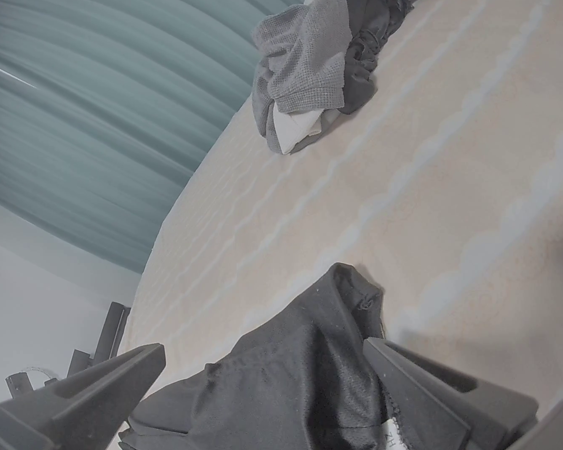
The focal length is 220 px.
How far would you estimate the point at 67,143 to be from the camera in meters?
1.185

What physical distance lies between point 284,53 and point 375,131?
0.157 m

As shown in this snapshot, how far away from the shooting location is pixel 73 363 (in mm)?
1272

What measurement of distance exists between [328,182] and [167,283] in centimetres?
56.9

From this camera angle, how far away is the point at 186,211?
2.863ft

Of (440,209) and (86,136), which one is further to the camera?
(86,136)

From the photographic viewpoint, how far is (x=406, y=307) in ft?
0.354

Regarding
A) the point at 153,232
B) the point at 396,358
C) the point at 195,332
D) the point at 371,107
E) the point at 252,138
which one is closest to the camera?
the point at 396,358

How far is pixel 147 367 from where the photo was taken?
0.067m

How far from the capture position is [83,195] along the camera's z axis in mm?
1506

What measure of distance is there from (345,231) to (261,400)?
0.149m

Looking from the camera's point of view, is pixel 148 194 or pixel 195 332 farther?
pixel 148 194

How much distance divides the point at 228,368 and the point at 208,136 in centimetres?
152.9

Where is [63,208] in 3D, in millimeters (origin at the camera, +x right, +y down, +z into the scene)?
(-2123, -198, 1524)

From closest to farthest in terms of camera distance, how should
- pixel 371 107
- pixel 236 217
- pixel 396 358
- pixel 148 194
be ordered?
pixel 396 358 < pixel 371 107 < pixel 236 217 < pixel 148 194

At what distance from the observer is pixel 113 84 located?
104.1 centimetres

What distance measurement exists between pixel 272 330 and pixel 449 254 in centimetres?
13.9

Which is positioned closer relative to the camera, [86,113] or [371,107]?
[371,107]

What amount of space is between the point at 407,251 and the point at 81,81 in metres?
1.900

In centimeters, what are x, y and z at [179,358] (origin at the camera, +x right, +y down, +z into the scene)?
(-16.2, 21.6, 29.2)

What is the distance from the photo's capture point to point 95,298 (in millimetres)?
1811

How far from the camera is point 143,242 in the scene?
6.559 ft

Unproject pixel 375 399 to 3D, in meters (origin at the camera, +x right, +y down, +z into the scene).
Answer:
(0.051, 0.090, 0.091)
